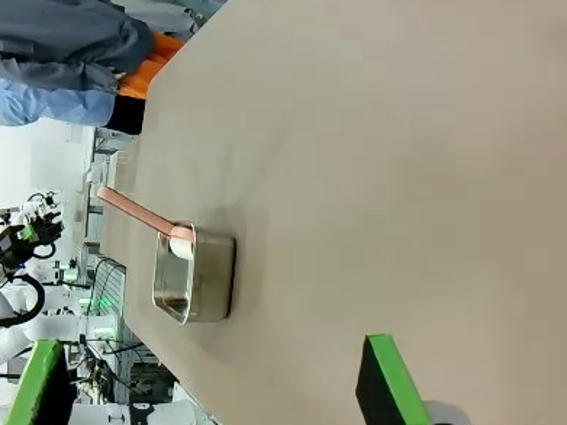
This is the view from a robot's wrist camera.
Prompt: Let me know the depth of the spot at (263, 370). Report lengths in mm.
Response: about 538 mm

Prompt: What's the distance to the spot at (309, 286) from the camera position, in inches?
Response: about 18.8 in

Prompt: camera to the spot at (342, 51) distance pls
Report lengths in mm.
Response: about 468 mm

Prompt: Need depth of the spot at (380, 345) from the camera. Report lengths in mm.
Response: about 130 mm

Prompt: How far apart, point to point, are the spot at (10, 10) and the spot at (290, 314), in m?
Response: about 1.698 m

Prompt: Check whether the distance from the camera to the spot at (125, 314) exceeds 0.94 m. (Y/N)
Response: Y

